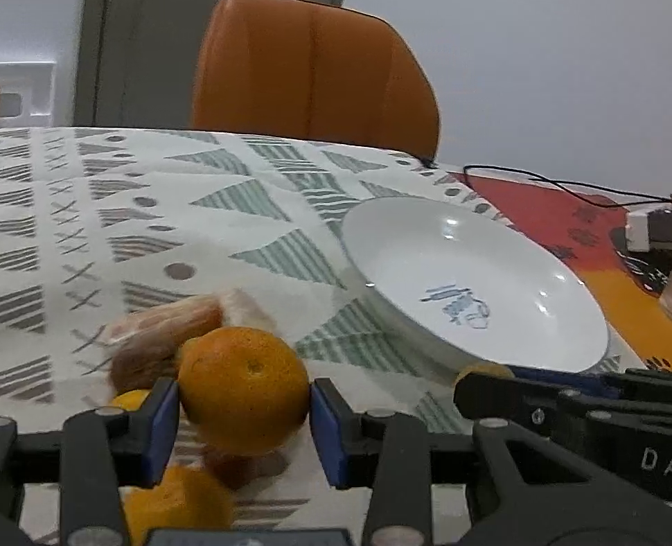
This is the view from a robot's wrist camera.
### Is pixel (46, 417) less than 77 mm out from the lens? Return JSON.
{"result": false}

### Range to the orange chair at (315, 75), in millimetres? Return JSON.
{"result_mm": 829}

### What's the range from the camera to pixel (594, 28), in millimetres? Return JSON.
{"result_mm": 873}

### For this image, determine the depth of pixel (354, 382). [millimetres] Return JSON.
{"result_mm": 265}

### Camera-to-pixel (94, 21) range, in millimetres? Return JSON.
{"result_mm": 1329}

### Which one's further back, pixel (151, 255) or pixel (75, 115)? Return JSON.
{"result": "pixel (75, 115)"}

